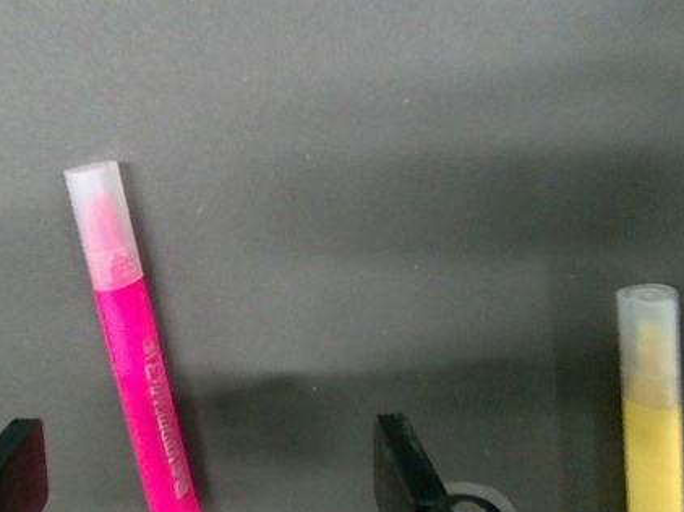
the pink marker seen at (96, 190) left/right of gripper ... left
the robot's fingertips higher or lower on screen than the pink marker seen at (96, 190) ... lower
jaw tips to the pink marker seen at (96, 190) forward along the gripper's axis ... 2.6cm
